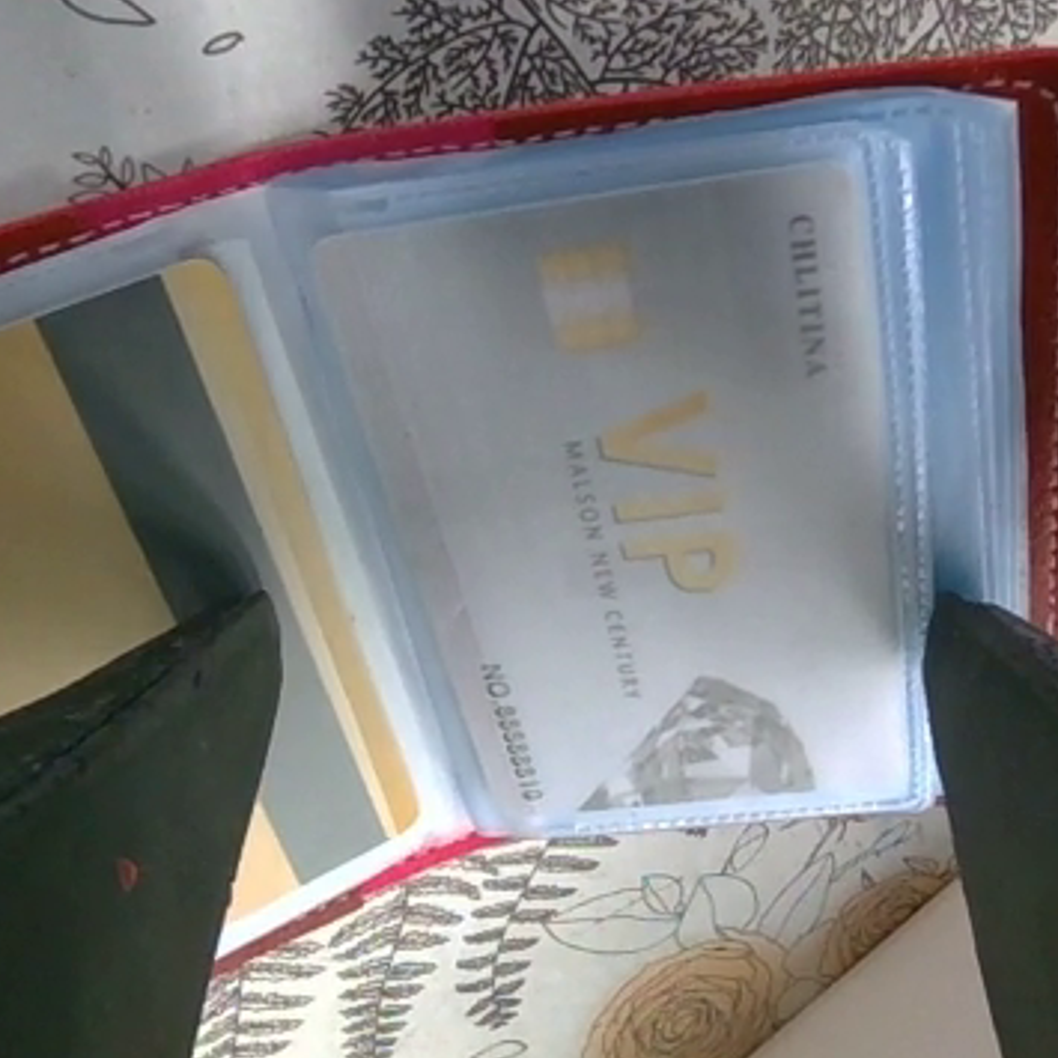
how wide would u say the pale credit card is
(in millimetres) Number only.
56
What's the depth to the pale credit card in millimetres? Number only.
132
